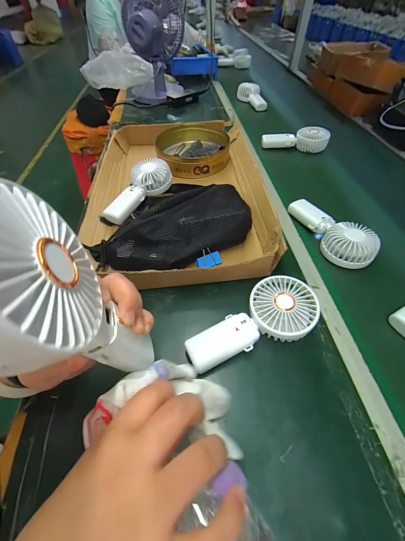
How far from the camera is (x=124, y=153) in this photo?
0.63 m

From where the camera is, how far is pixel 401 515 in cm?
21.7

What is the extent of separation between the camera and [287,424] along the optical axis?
0.870 feet

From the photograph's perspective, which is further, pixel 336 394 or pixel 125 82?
pixel 125 82

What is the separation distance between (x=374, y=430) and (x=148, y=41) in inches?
42.43

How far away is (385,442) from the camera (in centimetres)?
25.5

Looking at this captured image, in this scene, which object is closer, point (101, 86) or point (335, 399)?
point (335, 399)

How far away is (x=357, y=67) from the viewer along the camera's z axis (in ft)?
2.48

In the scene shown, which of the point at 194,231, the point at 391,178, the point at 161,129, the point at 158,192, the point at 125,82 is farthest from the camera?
the point at 125,82

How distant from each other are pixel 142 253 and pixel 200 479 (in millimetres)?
302

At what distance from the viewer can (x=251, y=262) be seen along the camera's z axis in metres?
0.34

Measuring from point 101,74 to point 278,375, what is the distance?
118.7 centimetres

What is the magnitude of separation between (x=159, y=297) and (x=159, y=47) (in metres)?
0.86

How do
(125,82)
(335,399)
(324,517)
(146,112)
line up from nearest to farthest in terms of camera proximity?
1. (324,517)
2. (335,399)
3. (146,112)
4. (125,82)

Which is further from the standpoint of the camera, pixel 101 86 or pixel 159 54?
pixel 101 86

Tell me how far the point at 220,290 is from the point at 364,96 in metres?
0.89

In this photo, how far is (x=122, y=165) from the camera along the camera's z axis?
614mm

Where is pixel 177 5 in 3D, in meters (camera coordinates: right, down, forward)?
(-0.081, -0.850, 0.748)

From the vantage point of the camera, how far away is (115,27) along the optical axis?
3.558 feet

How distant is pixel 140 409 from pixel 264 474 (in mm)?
171

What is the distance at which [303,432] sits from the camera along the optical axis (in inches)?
10.23

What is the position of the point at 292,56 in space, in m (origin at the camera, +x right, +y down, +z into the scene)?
(0.474, -1.125, 1.228)

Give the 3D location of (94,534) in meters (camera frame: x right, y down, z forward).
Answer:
(-0.051, 0.125, 0.111)
